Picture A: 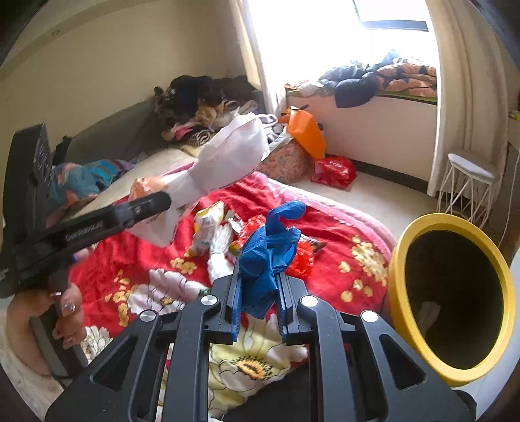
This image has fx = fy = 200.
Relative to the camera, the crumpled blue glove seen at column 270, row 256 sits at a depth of ten centimetres.
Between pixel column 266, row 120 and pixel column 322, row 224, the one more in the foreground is pixel column 322, row 224.
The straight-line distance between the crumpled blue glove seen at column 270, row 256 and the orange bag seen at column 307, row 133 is one hundred fifty-one centimetres.
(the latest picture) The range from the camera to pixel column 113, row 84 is one hundred forty-nine centimetres.
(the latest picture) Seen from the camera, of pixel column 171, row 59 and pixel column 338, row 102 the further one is pixel column 171, row 59.
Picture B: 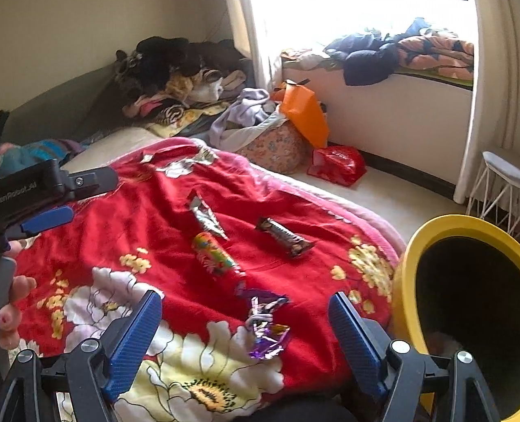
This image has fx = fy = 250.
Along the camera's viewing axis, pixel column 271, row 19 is one hundred fifty-two centimetres out.
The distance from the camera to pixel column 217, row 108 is one hundred seventy-four centimetres.
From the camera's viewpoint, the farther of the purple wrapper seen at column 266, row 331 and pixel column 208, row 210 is pixel column 208, row 210.
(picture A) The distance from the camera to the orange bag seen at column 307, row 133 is one hundred forty-three centimetres.
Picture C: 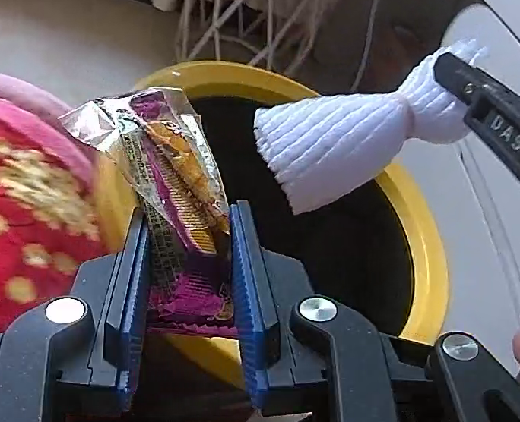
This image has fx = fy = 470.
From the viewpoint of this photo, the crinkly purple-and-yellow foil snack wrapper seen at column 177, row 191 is twelve centimetres away.
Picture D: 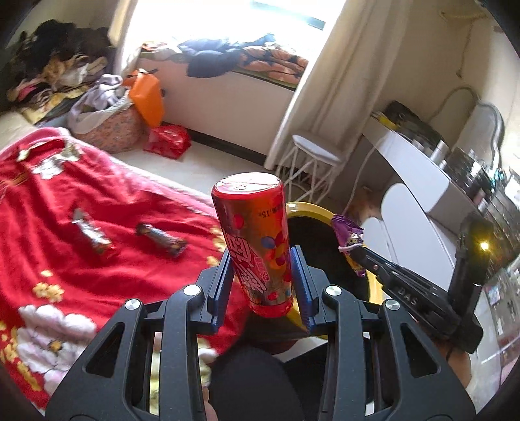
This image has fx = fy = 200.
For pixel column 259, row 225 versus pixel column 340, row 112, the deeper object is pixel column 340, row 112.
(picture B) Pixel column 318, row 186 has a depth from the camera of one hundred forty-six centimetres.
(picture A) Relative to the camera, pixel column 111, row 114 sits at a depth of one hundred sixty-one centimetres.
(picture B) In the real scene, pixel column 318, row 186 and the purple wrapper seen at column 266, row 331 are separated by one hundred thirty-three centimetres, point to point.
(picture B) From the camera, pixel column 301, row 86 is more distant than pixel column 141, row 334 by one hundred thirty-three centimetres.
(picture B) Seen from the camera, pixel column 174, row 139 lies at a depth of eighty-one centimetres.
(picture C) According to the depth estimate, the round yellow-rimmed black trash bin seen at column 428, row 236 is thirty-seven centimetres from the camera.
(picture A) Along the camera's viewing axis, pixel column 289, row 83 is one hundred sixty-seven centimetres out.
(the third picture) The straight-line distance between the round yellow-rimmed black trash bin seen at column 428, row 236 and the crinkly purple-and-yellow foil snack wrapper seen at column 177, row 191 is thirty centimetres.
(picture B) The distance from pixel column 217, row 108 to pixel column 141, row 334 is one hundred eighty-six centimetres.
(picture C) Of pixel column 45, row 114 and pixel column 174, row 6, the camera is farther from pixel column 174, row 6.
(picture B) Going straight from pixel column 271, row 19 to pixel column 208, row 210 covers one hundred eighty-nine centimetres.
